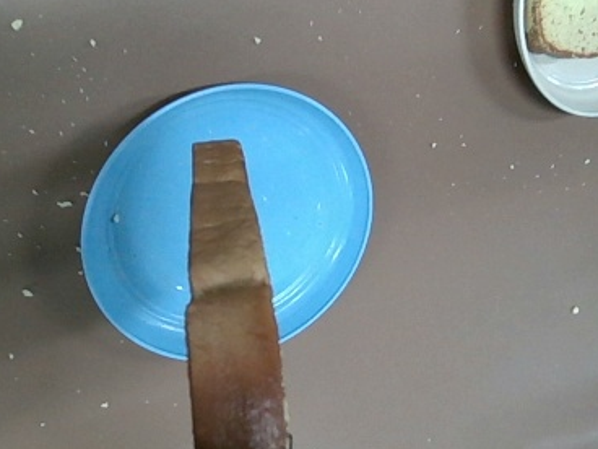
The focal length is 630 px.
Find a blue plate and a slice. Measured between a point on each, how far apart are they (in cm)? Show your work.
Blue plate: at (322, 197), depth ~ 44.6 cm
Slice: at (234, 327), depth ~ 12.2 cm
Offset across the image ~ 5.4 cm
Depth offset = 44.6 - 12.2 = 32.4 cm
Total distance = sqrt(offset across the image**2 + depth offset**2) = sqrt(5.4**2 + 32.4**2) = 32.8 cm
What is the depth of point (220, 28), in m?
0.38
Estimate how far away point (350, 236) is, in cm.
46.0
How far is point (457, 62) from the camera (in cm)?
45.2
